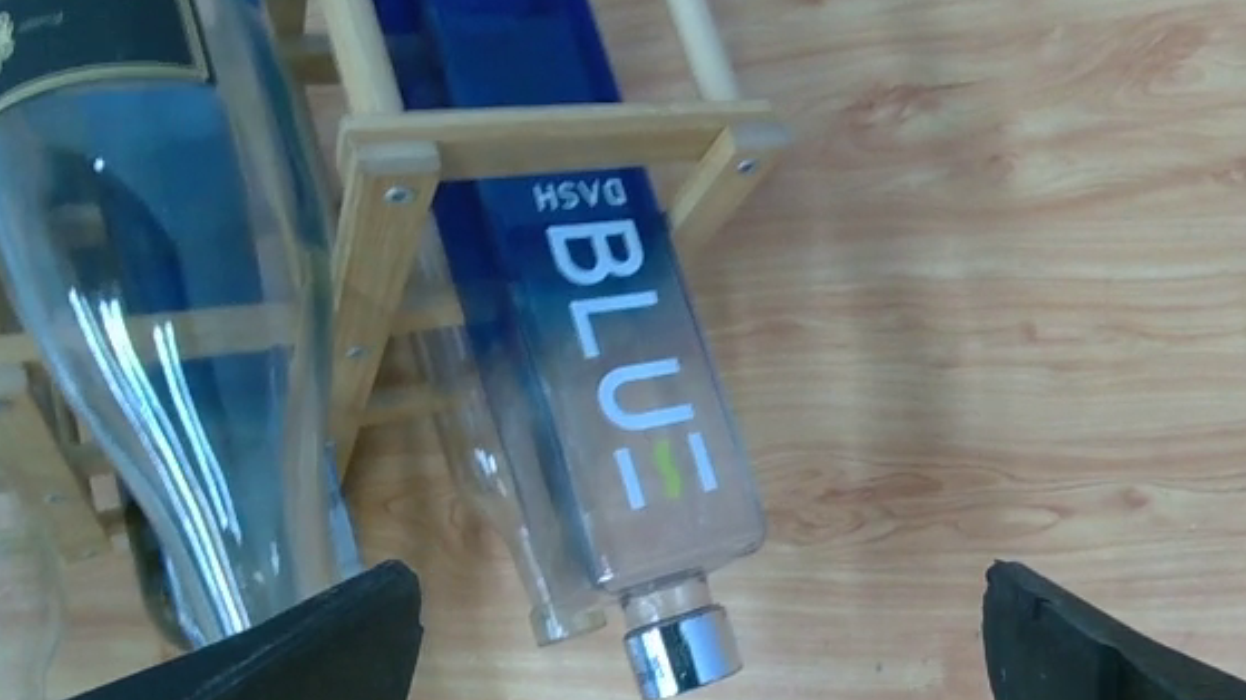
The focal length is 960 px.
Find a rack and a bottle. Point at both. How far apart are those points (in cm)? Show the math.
Rack: pixel (402, 148), depth ≈ 23.6 cm
Bottle: pixel (132, 125), depth ≈ 23.4 cm
Difference across the image ≈ 6.7 cm
Depth difference = 23.6 − 23.4 = 0.2 cm
Total distance = √(difference across the image² + depth difference²) = √(6.7² + 0.2²) = 6.7 cm
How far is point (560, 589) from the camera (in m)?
0.301
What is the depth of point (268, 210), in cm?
24.9
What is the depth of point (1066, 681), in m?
0.109
